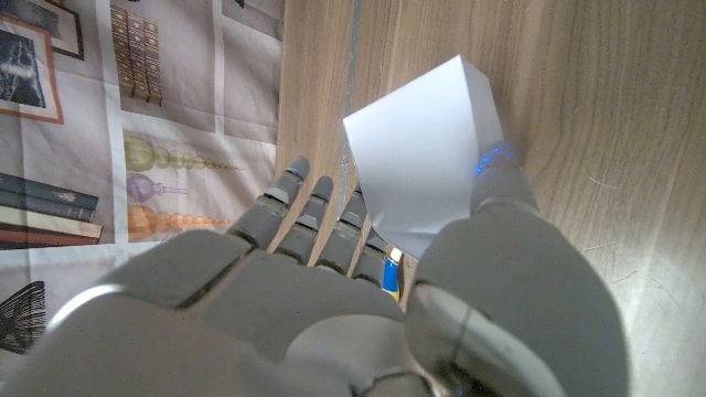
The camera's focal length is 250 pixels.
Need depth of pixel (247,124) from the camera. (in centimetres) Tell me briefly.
The scene depth at pixel (247,124) is 56 cm.
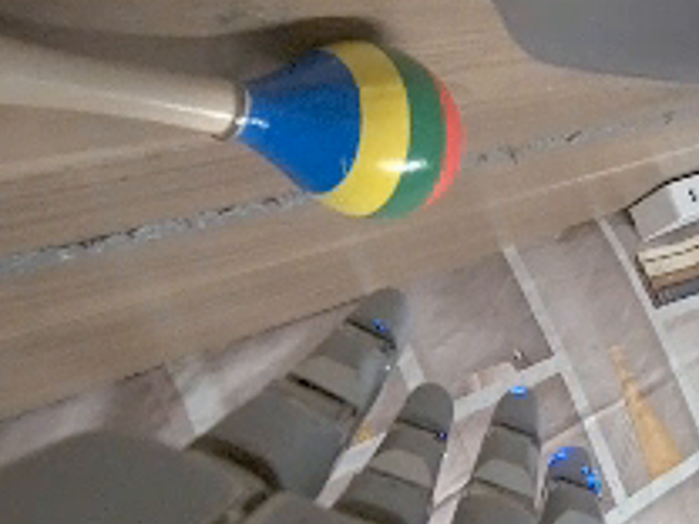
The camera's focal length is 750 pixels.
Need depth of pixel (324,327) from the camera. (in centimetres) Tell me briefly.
The scene depth at pixel (324,327) is 68 cm.
